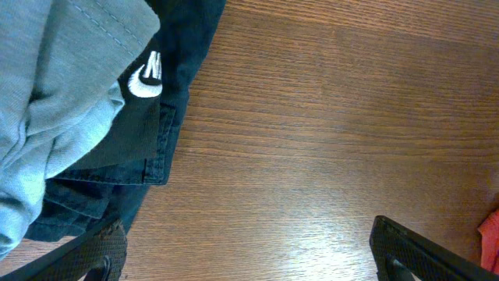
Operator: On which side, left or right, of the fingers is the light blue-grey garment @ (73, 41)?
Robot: Going by the photo, left.
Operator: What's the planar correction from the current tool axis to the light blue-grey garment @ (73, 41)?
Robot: Move the gripper 6.1 centimetres left and 6.5 centimetres up.
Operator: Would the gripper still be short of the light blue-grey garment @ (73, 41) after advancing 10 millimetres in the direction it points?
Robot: yes
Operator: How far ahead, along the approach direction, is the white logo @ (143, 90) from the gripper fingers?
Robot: Around 5.8 centimetres forward.
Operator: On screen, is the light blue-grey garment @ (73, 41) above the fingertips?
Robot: Yes.
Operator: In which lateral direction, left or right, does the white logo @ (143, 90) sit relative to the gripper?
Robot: Left, that's it.
